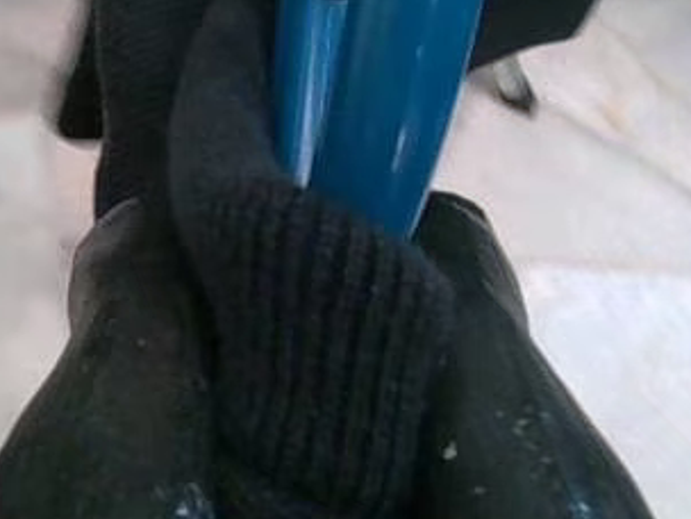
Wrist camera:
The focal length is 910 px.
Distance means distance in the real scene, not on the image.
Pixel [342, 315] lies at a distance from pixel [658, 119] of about 934 millimeters.
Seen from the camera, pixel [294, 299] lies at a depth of 59 millimeters.
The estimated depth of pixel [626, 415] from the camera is 797 millimeters.
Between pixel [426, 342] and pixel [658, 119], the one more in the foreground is pixel [426, 342].
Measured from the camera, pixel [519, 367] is 64 millimeters away.
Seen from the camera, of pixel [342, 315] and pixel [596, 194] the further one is pixel [596, 194].
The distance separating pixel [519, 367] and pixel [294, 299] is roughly 16 millimeters.
